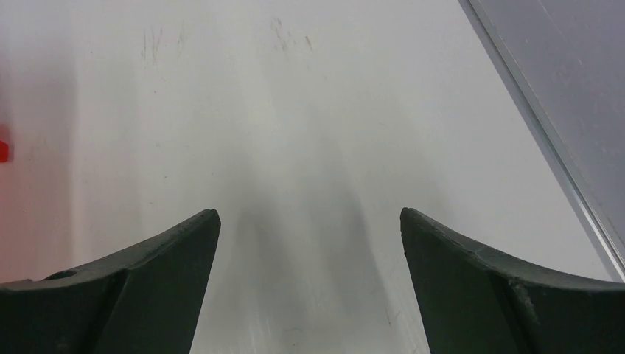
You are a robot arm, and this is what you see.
> Estimate the distance between the camera and point (183,14).
[a] 23.5 centimeters
[b] 6.9 centimeters
[c] 43.5 centimeters
[d] 12.7 centimeters
[a] 23.5 centimeters
> Tell me how far into the scene point (155,82) sits, measured from the camera.
[a] 39.6 centimeters
[b] 11.2 centimeters
[c] 21.0 centimeters
[d] 5.9 centimeters
[c] 21.0 centimeters
> Estimate the camera's range to point (402,269).
[a] 31.1 centimeters
[b] 19.0 centimeters
[c] 11.6 centimeters
[d] 7.1 centimeters
[b] 19.0 centimeters
> Estimate the distance between the camera and point (188,194).
[a] 18.7 centimeters
[b] 81.8 centimeters
[c] 39.1 centimeters
[d] 8.9 centimeters
[a] 18.7 centimeters
> Could you estimate how far point (291,295) is from the camera?
[a] 17.5 centimeters
[b] 30.0 centimeters
[c] 51.4 centimeters
[a] 17.5 centimeters
> Depth of point (354,273) from the viewer?
[a] 10.2 centimeters
[b] 18.5 centimeters
[b] 18.5 centimeters
> Need depth of point (305,319) from the camera.
[a] 11.7 centimeters
[b] 17.2 centimeters
[c] 8.0 centimeters
[b] 17.2 centimeters
